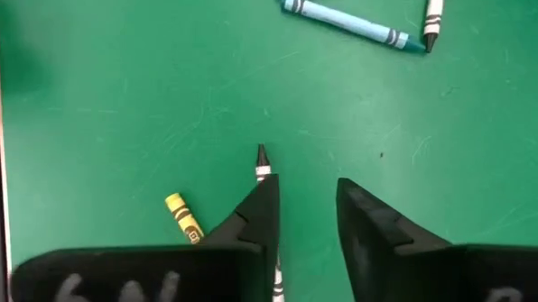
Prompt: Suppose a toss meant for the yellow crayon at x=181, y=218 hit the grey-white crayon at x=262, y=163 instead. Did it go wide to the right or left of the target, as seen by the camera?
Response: Right

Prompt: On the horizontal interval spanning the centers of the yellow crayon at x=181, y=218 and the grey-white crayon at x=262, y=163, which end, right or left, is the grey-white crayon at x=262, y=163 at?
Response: Right

